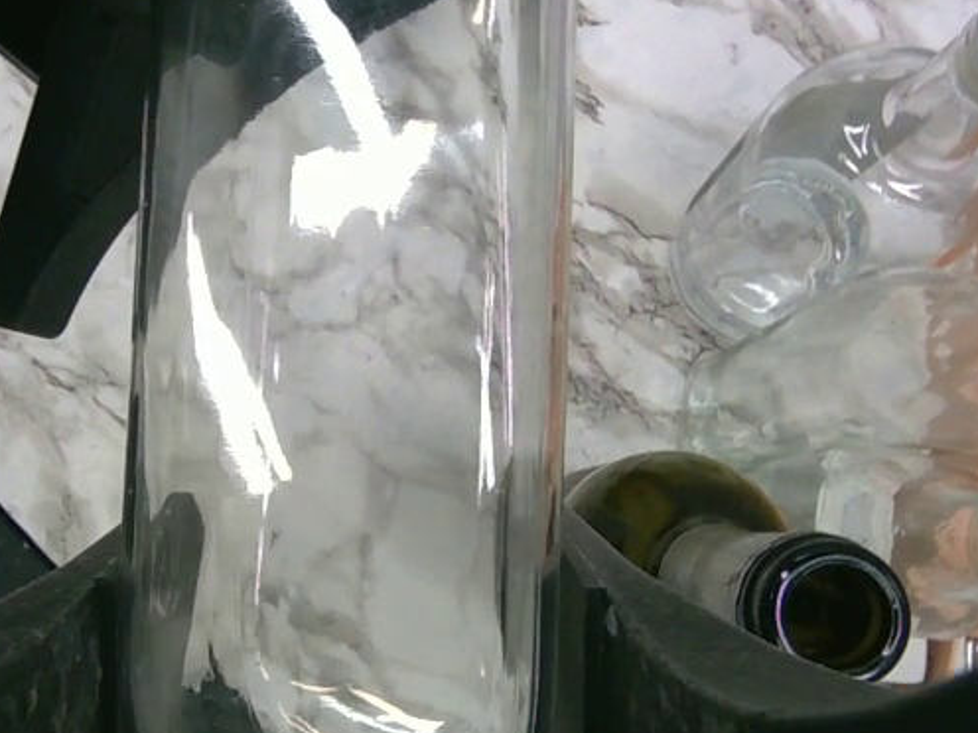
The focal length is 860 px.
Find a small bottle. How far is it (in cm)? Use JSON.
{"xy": [906, 361], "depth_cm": 24.8}
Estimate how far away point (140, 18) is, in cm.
15.9
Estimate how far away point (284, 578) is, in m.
0.10
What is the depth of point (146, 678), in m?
0.10
